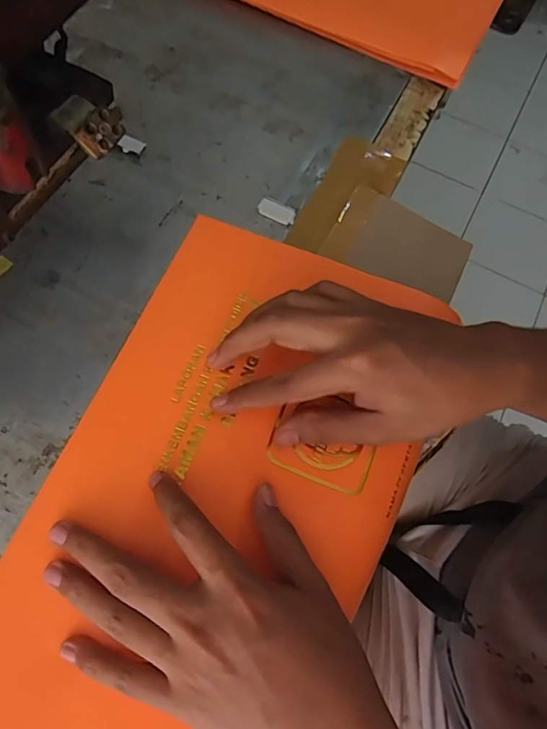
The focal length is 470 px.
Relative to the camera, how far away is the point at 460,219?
1.82 m

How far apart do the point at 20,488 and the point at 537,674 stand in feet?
1.15

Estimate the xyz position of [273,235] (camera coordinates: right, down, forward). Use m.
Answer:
(-0.002, -0.099, 0.366)

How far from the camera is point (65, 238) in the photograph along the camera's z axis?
342 millimetres

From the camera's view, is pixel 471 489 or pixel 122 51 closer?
pixel 122 51

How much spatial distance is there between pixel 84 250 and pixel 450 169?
1735 mm

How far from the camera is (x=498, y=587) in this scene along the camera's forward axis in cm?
36.5

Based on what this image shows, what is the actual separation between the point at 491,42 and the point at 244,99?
2121mm

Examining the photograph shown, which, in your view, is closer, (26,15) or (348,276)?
(26,15)

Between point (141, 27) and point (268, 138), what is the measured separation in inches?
7.19

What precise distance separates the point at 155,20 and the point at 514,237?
154.0 centimetres

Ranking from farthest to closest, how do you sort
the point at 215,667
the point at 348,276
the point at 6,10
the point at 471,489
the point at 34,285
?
the point at 471,489
the point at 348,276
the point at 34,285
the point at 6,10
the point at 215,667

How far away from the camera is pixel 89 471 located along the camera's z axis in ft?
0.88

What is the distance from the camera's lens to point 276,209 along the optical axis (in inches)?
14.62

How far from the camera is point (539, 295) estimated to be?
1567 millimetres

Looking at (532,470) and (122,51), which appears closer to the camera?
(122,51)

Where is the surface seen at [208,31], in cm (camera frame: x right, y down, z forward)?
(-6.4, -31.6, 45.3)

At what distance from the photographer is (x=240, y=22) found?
18.26 inches

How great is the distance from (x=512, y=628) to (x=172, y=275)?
1.166ft

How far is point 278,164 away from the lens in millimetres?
400

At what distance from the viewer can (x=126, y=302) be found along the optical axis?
32.6cm

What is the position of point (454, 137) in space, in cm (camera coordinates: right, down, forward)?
(67.5, -84.9, 183.9)

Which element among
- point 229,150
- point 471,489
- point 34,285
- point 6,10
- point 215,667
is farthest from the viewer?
point 471,489
